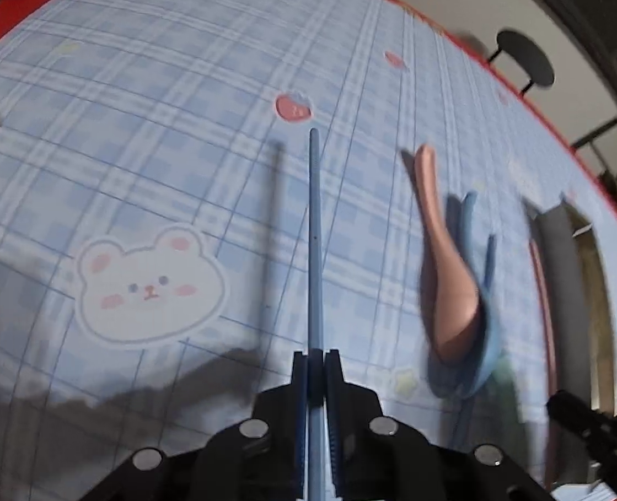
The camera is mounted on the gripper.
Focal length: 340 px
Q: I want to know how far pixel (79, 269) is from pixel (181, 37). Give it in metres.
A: 0.176m
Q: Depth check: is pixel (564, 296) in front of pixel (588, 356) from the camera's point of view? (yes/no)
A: no
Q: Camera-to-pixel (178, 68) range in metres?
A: 0.184m
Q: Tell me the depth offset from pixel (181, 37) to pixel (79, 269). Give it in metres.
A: -0.073m
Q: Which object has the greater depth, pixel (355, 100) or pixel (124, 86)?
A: pixel (355, 100)
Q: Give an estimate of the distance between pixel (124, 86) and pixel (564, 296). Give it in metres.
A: 0.385m
